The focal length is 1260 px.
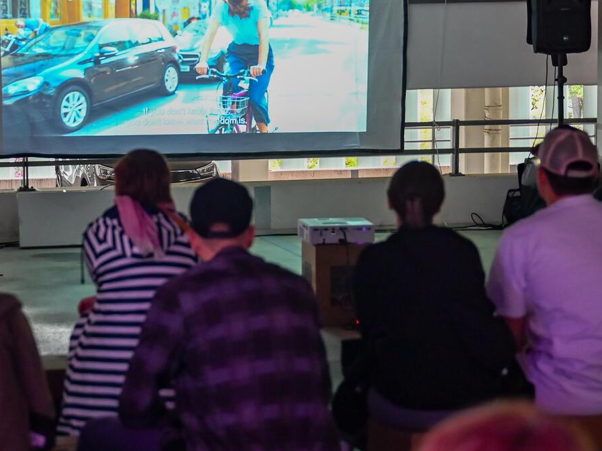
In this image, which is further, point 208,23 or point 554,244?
point 208,23

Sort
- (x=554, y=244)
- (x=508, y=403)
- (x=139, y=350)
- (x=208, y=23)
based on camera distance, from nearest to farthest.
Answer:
(x=508, y=403)
(x=139, y=350)
(x=554, y=244)
(x=208, y=23)

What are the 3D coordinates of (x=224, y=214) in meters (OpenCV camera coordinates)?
(-0.16, -0.02, 2.67)

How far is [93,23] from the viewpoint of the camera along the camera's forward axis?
8.54 meters

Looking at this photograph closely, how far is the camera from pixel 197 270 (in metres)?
2.61

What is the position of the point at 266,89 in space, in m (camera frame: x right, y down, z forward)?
(-0.25, -0.96, 8.85)

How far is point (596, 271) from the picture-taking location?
127 inches

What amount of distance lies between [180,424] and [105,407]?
0.37 meters

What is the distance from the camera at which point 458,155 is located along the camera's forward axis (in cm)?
1007

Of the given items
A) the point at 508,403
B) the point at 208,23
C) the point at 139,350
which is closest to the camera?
the point at 508,403

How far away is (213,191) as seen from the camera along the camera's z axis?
272 cm

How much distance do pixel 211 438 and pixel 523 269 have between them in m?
1.02

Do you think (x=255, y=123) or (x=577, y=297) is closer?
(x=577, y=297)

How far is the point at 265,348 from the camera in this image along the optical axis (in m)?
2.57

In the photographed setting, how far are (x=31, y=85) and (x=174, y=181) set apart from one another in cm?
141

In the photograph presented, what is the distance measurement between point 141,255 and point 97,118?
5.60 m

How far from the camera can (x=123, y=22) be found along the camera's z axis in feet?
28.2

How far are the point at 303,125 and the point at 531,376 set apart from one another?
5722mm

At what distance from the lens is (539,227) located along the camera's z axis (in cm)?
322

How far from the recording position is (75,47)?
8.53 metres

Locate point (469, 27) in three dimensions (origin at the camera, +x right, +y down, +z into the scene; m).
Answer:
(1.30, -1.54, 9.89)

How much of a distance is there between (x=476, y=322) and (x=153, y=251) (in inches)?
32.3
